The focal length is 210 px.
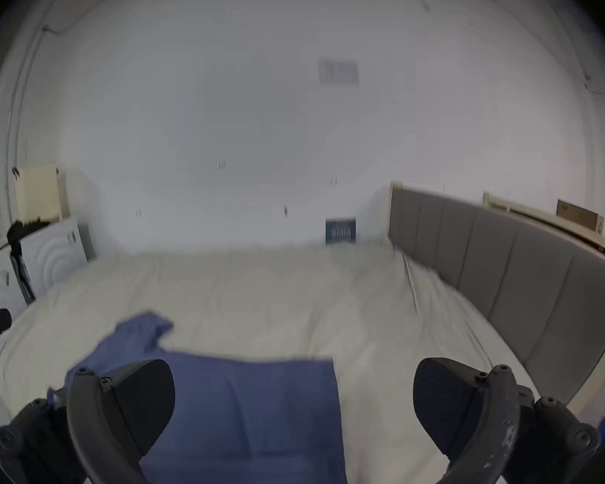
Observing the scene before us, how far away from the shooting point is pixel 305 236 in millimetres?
1239

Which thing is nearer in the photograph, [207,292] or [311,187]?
[207,292]

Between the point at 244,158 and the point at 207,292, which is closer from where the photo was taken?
the point at 207,292

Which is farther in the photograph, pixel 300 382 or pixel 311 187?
pixel 311 187

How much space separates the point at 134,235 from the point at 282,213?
1046mm

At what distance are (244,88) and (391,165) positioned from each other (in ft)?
3.08

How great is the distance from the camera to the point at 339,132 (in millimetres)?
1073

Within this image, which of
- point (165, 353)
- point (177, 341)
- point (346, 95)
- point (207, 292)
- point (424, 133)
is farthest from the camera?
point (424, 133)

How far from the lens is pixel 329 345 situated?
452mm

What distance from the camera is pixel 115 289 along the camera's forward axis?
0.68m

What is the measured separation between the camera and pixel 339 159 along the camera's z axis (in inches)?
44.09

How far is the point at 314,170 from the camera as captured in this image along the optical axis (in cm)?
113.3

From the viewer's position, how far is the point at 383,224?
4.063ft

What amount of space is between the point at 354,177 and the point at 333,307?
81.5 centimetres

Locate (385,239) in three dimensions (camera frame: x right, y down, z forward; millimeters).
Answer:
(468, -17, 1153)

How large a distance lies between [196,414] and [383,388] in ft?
1.18

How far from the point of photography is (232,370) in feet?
1.25

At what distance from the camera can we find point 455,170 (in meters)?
1.15

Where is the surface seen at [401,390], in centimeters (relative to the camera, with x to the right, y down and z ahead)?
(19.6, 28.4, 31.9)

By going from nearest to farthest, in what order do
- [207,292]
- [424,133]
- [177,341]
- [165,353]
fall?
[165,353], [177,341], [207,292], [424,133]

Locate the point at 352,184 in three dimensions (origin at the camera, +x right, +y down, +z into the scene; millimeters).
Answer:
(282, -324, 1163)

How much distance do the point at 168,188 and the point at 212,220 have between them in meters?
0.35

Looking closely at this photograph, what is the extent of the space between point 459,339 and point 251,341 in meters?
0.52
